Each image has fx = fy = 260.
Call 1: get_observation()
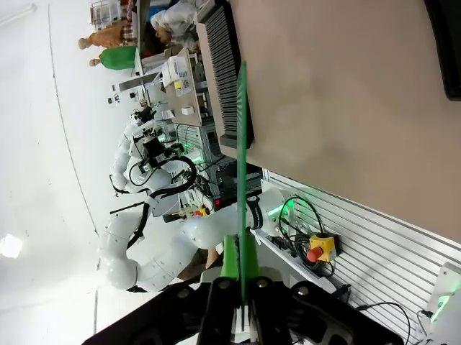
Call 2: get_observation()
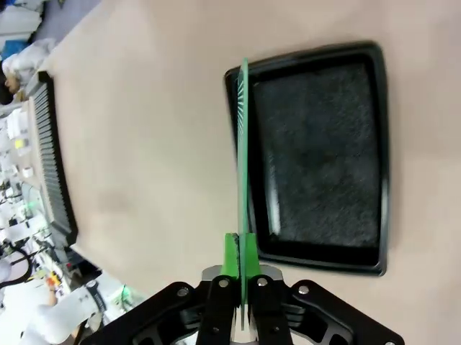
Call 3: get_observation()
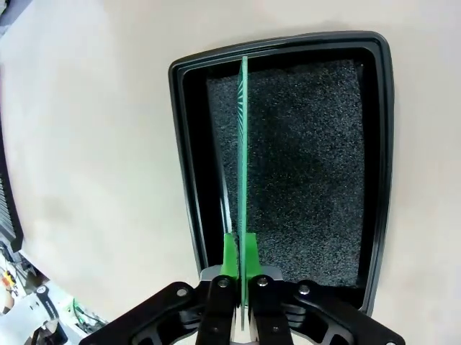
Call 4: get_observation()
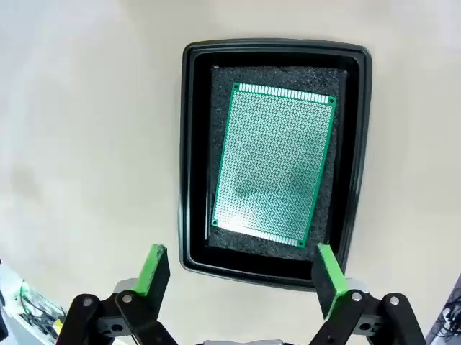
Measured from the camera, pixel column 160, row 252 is 12.5cm away.
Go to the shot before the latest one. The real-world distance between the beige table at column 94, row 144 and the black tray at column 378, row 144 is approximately 28.2cm.
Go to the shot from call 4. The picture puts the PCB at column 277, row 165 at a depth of 20.2cm.
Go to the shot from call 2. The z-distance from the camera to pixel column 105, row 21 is 35.9cm.
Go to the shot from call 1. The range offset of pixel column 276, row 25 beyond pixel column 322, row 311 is 42.1cm.
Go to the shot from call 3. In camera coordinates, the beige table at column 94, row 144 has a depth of 27.0cm.
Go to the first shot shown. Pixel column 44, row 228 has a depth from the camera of 444.8cm.
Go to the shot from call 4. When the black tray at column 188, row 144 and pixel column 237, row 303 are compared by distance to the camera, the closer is the black tray at column 188, row 144.
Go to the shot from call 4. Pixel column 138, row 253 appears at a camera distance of 27.0cm.
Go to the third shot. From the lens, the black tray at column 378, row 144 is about 13.1cm away.
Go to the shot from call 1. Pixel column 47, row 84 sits 403.1cm from the camera.
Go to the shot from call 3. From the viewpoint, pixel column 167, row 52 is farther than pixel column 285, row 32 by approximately 4.3cm.
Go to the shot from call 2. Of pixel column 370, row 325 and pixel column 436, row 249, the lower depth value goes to pixel column 370, row 325.
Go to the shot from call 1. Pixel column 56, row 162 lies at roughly 441.4cm from the camera.
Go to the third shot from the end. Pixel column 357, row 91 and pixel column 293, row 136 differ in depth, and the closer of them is pixel column 357, row 91.
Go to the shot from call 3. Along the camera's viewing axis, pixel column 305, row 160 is 16.4cm out.
